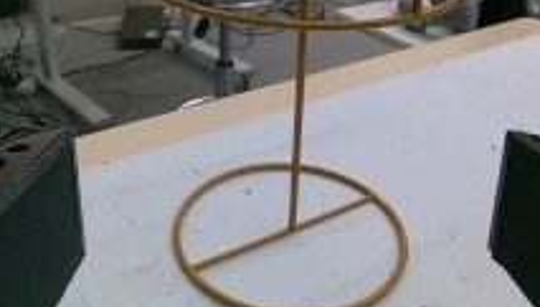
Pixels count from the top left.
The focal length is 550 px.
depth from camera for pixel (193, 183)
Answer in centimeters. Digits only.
42.5

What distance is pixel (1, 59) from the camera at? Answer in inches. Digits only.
76.7

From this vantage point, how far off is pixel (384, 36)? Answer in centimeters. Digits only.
243.5

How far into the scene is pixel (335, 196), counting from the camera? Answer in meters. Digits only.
0.423

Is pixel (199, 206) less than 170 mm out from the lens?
no

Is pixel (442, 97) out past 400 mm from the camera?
yes

